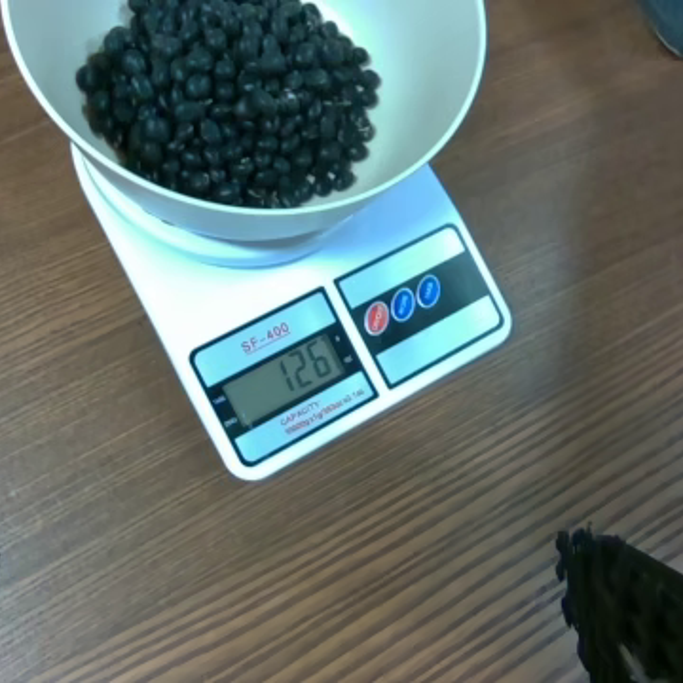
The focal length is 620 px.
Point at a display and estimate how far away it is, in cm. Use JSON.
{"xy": [306, 367], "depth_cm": 27.2}
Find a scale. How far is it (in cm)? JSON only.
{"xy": [315, 325], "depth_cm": 27.5}
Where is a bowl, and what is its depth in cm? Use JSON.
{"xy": [420, 36], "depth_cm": 25.7}
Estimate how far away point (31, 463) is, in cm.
26.3
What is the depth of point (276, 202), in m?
0.255
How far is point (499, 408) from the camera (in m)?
0.301
